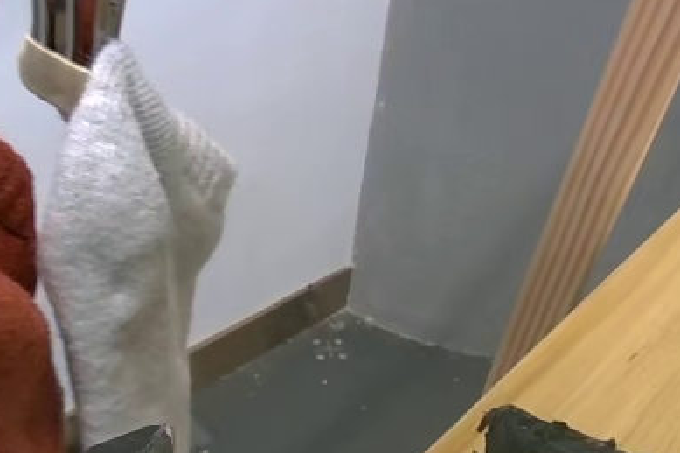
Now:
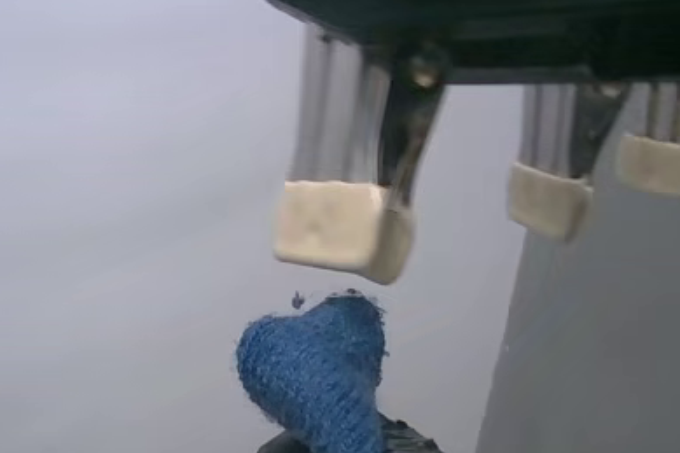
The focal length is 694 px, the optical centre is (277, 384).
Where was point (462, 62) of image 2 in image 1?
out of view
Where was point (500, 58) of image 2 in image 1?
out of view
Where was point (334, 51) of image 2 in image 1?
out of view
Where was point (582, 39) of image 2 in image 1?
out of view
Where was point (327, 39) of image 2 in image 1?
out of view
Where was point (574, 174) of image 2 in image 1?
out of view
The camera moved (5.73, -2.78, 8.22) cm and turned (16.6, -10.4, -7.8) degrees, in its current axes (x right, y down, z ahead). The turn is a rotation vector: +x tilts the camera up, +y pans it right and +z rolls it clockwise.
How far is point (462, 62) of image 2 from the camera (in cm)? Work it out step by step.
Same point in image 1: out of view, so can't triangulate
Estimated depth ≈ 10.1 cm
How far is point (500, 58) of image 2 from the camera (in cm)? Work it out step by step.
Same point in image 1: out of view, so can't triangulate
Estimated depth ≈ 9.9 cm
